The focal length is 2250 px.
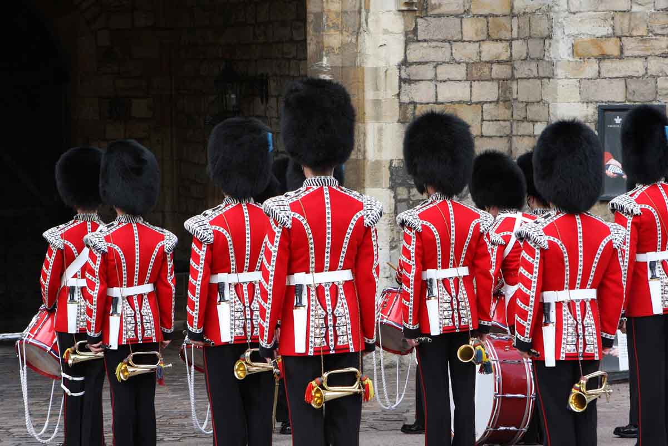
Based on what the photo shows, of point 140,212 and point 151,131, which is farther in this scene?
point 151,131

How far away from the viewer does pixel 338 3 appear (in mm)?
15812

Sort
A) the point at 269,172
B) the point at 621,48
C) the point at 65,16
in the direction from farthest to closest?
the point at 65,16 > the point at 621,48 > the point at 269,172

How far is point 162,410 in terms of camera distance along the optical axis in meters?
14.0

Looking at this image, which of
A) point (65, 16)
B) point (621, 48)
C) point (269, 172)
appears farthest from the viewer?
point (65, 16)

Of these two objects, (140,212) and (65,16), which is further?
(65,16)

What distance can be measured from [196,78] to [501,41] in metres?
6.53

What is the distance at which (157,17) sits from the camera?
2255cm

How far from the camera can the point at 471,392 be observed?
10.2 meters

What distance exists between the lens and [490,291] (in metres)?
10.4

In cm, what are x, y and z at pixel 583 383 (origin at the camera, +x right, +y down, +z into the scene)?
(101, 65, 910)

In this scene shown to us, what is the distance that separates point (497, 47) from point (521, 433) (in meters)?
5.77

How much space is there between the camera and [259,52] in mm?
20312

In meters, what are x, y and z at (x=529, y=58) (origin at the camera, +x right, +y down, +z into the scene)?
(1.39, -1.17, 16.03)

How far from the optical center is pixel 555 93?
15523 millimetres

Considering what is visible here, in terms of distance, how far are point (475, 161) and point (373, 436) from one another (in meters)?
1.87

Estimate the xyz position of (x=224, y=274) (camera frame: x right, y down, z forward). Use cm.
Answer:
(-48, 23, 985)

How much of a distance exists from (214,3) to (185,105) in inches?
61.3

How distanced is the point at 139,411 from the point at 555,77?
593cm

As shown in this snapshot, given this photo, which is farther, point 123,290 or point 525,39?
point 525,39

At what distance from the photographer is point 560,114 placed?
1552 cm

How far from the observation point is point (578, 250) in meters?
9.23

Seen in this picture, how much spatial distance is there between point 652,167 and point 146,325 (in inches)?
105
